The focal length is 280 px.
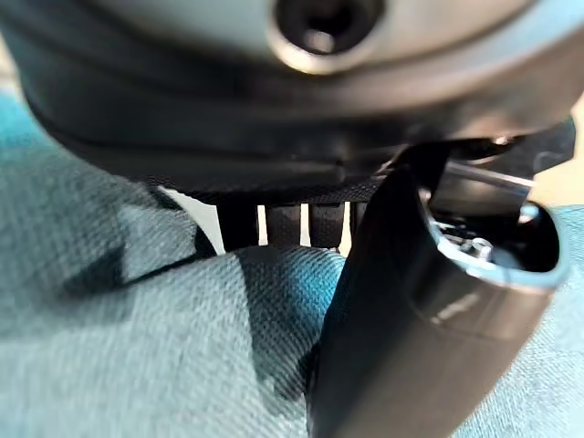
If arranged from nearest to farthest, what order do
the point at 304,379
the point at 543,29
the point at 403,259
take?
the point at 543,29 < the point at 403,259 < the point at 304,379

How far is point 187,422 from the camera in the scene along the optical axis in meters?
0.08

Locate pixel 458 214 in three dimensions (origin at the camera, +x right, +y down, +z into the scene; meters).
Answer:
(0.038, -0.004, 0.068)

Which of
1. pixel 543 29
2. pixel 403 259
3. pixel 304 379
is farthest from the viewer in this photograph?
pixel 304 379

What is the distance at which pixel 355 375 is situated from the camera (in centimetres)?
7.7

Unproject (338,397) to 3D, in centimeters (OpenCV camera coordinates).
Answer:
(1.0, 5.0, 8.2)

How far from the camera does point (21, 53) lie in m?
0.04

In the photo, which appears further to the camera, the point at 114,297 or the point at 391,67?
the point at 114,297

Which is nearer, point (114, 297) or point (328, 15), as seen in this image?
point (328, 15)

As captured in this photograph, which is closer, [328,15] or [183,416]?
[328,15]

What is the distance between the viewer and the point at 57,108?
52mm

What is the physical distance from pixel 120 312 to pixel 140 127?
5.4 cm

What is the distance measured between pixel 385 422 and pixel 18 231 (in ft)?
0.37

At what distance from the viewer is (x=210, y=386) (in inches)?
3.24

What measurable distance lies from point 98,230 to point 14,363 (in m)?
0.04

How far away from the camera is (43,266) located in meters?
0.07

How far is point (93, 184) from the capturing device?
0.09 meters

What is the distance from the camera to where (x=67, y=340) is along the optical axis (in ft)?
0.23

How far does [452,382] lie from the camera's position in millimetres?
66

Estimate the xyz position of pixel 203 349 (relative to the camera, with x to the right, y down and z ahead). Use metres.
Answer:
(-0.031, 0.036, 0.084)

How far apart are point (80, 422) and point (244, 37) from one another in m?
0.09

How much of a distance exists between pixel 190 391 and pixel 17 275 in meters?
0.06

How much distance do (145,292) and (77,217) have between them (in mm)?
30
